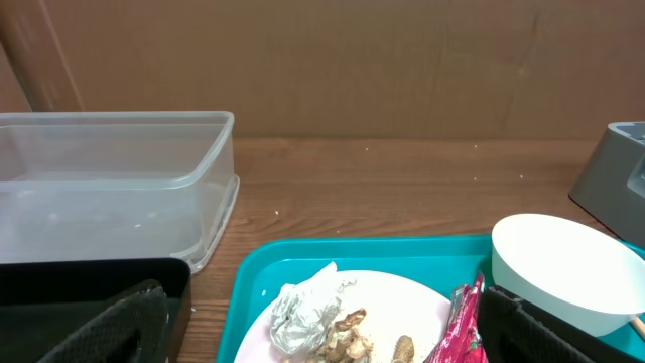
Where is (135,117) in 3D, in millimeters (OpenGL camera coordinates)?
(-241, 83, -418)

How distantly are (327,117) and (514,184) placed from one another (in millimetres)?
325

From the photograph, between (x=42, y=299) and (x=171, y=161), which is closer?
(x=42, y=299)

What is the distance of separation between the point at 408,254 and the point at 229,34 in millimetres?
445

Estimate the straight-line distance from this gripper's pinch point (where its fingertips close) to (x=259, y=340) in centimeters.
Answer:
17.5

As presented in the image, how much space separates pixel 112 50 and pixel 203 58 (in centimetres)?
16.2

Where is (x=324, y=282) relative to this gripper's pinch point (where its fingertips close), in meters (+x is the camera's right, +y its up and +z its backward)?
(0.001, -0.054, -0.192)

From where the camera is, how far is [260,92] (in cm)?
58.2

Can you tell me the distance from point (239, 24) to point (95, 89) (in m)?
0.31

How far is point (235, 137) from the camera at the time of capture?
620 mm

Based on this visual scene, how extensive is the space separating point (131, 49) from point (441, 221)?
1.873ft

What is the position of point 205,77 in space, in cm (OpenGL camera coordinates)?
(-20.7, 18.5, -57.2)

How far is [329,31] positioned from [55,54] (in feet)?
1.60

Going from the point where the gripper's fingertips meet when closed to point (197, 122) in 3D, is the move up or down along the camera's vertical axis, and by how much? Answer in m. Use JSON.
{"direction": "up", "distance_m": 0.111}

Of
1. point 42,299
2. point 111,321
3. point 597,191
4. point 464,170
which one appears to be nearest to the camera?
point 111,321

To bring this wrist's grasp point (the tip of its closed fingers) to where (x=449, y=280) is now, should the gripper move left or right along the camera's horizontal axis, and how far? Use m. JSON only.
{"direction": "right", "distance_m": 0.122}

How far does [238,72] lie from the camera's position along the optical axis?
1.857 ft

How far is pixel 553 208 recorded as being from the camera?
423mm

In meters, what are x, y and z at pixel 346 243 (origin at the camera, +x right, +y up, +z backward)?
(0.023, -0.063, -0.339)

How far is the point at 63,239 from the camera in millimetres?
308

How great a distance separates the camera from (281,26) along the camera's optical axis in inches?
20.77

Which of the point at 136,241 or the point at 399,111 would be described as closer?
the point at 136,241

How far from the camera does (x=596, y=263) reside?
297mm

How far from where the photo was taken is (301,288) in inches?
10.88

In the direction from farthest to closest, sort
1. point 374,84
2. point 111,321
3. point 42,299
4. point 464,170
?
point 374,84 > point 464,170 > point 42,299 > point 111,321

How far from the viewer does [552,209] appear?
0.42 meters

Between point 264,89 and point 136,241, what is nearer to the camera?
point 136,241
